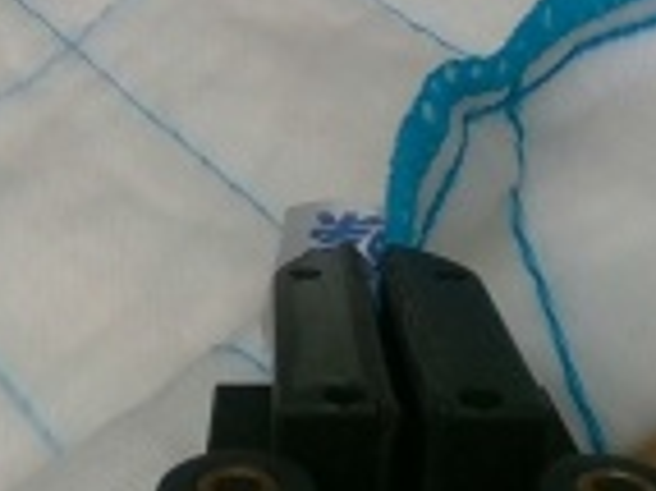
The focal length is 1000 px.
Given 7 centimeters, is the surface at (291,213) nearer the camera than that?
no
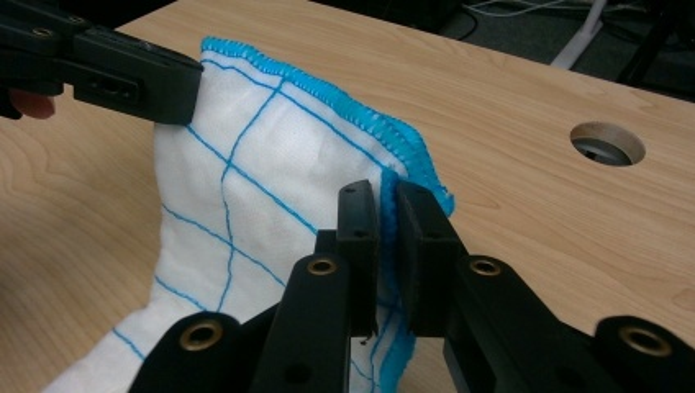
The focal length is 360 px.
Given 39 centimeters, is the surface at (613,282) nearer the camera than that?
yes
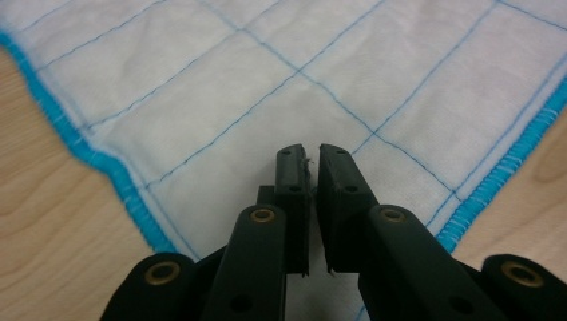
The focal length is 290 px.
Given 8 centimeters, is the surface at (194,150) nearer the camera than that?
no
